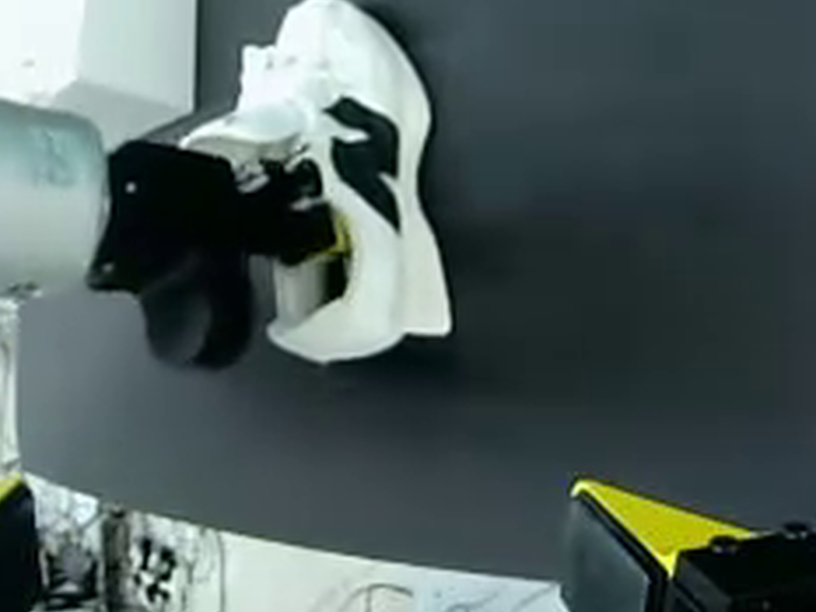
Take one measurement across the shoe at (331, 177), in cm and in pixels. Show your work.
True span ≈ 22.5 cm
Edge pixels: (274, 48), (404, 339)
Span in pixels = √((404 - 274)² + (339 - 48)²) = 319 px
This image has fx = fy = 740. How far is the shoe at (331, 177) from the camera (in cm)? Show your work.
Depth = focal length · true span / span in pixels = 740 · 22.5 / 319 = 52.2 cm
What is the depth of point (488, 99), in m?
0.501
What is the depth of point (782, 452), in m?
0.334
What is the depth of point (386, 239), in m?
0.476
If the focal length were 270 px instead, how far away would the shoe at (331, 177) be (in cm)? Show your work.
Depth = focal length · true span / span in pixels = 270 · 22.5 / 319 = 19.0 cm
